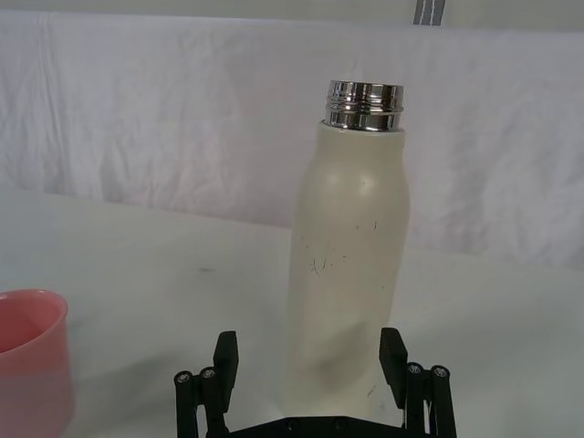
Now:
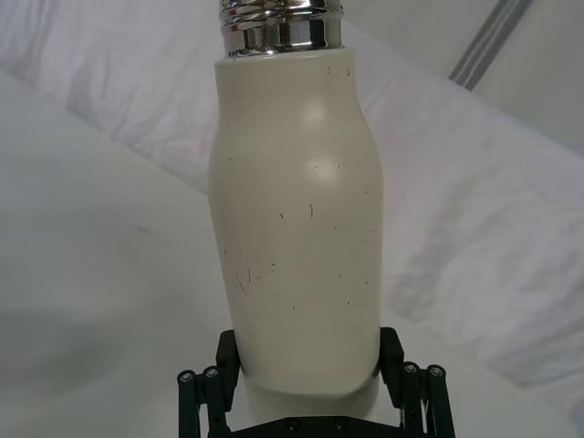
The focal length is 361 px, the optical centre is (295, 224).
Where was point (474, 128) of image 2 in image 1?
[452, 55]
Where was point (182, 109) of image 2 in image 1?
[194, 159]
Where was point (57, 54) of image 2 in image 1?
[81, 160]
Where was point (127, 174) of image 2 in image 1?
[174, 231]
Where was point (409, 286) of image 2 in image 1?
[457, 223]
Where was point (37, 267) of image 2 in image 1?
[140, 327]
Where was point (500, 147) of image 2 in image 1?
[485, 60]
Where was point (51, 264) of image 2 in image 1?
[148, 321]
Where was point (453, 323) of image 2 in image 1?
[515, 240]
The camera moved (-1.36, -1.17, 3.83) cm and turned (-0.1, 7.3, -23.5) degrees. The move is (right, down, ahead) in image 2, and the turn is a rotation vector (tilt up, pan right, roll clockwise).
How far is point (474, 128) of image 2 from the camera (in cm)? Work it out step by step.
Same point in image 1: (452, 55)
Lens distortion: small
Corrected for the turn = (452, 55) rotated by (0.1, -7.3, 23.5) degrees = (452, 127)
Parallax in x = 452 - 474 = -22 px
Pixels from centre = 452 - 295 = 157 px
Depth = (focal length * move right - pixels from centre * move ahead) / parallax = (361 * (-1.36) - 157 * 3.83) / (-22) = (-490.96 - 601.31) / (-22) = -1092.27 / (-22) = 49.6 cm
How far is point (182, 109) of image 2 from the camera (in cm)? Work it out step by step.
Same point in image 1: (194, 159)
Lens distortion: small
Corrected for the turn = (194, 159) rotated by (0.1, -7.3, 23.5) degrees = (180, 110)
Parallax in x = 180 - 182 = -2 px, too small to triangulate
Depth: about 57.9 cm
